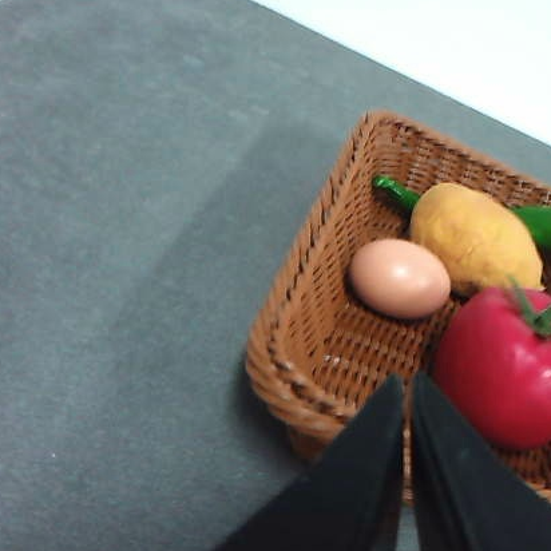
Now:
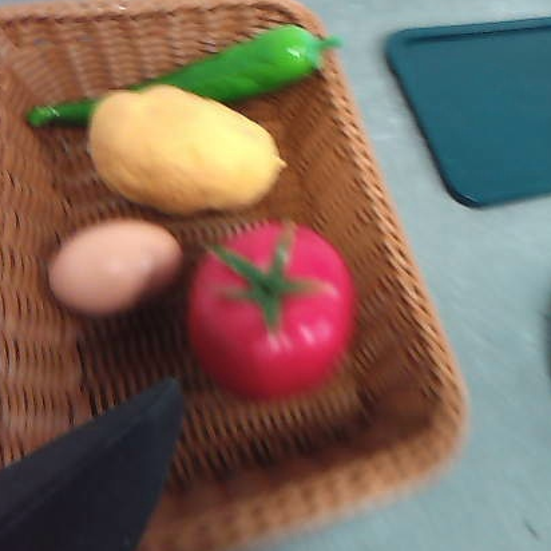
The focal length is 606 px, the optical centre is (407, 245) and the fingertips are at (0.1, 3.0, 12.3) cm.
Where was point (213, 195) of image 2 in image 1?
[490, 272]
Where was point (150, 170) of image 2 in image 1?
[458, 229]
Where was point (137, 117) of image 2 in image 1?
[465, 196]
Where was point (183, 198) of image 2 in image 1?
[467, 262]
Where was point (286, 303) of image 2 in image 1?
[550, 338]
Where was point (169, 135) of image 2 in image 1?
[485, 216]
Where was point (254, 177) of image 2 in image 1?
[525, 278]
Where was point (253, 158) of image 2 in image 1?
[530, 264]
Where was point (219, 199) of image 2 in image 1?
[492, 278]
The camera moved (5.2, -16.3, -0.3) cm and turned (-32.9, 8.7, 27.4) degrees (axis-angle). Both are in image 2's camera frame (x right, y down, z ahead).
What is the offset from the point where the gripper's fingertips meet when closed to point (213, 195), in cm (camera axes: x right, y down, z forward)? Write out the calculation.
Match in image 1: (490, 272)
Lens distortion: small
With the camera's turn undone = (490, 272) rotated by (32.9, -8.7, -27.4) degrees = (315, -121)
Shift in y = -121 - 195 = -316 px
Pixels from centre = -121 - 245 = -366 px
Depth = (focal length * move down - pixels from centre * move ahead) / shift = (606 * (-16.3) - (-366) * (-0.3)) / (-316) = (-9877.8 - 109.8) / (-316) = -9987.6 / (-316) = 31.6 cm
Right of the camera = (x - centre x) * depth / focal length = (213 - 407) * 31.6 / 606 = -10.1 cm
Down from the camera = (y - centre y) * depth / focal length = (195 - 245) * 31.6 / 606 = -2.6 cm
Offset = (right, down, depth) - fingertips = (-10.1, -2.6, 31.6) - (0.1, 3.0, 12.3) = (-10.2, -5.6, 19.3) cm
If I closed now, would that point be between the fingertips? no
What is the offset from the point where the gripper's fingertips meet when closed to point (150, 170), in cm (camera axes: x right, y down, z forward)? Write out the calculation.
Match in image 1: (458, 229)
Lens distortion: small
With the camera's turn undone = (458, 229) rotated by (32.9, -8.7, -27.4) degrees = (255, -159)
Shift in y = -159 - 170 = -329 px
Pixels from centre = -159 - 245 = -404 px
Depth = (focal length * move down - pixels from centre * move ahead) / shift = (606 * (-16.3) - (-404) * (-0.3)) / (-329) = (-9877.8 - 121.2) / (-329) = -9999 / (-329) = 30.4 cm
Right of the camera = (x - centre x) * depth / focal length = (150 - 407) * 30.4 / 606 = -12.9 cm
Down from the camera = (y - centre y) * depth / focal length = (170 - 245) * 30.4 / 606 = -3.8 cm
Offset = (right, down, depth) - fingertips = (-12.9, -3.8, 30.4) - (0.1, 3.0, 12.3) = (-13.0, -6.8, 18.1) cm
If I closed now, would that point be between the fingertips? no
